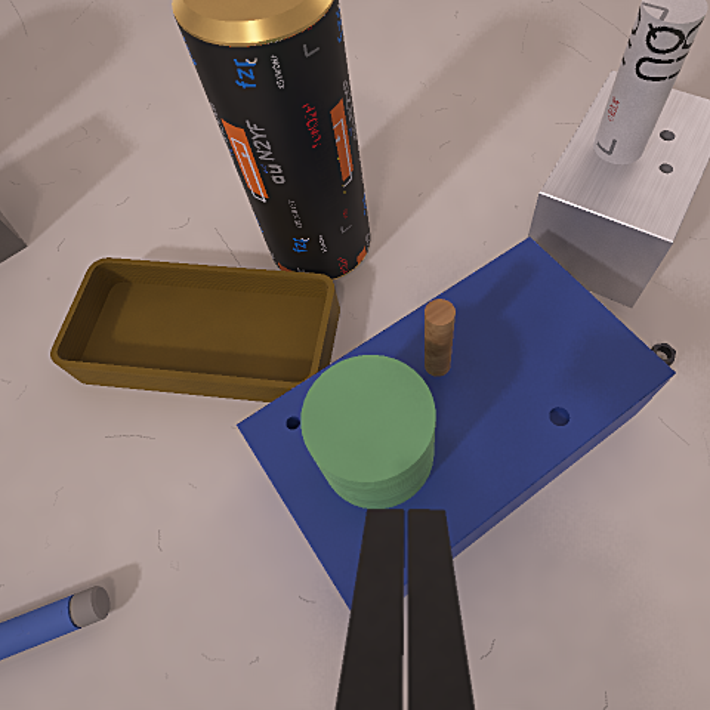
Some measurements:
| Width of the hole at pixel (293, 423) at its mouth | 0.005 metres |
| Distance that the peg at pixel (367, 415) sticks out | 0.037 metres |
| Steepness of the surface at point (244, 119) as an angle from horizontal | 90° |
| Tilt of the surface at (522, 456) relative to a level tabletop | 0° |
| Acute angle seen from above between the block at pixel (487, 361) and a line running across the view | 34° |
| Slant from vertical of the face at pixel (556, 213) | 0° |
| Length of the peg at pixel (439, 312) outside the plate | 0.039 metres |
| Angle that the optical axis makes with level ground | 62° |
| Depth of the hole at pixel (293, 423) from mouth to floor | 0.009 metres |
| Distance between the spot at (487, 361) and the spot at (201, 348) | 0.139 metres |
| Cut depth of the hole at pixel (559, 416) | 0.004 metres |
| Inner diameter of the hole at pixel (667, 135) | 0.007 metres |
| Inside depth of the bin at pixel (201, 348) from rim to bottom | 0.017 metres |
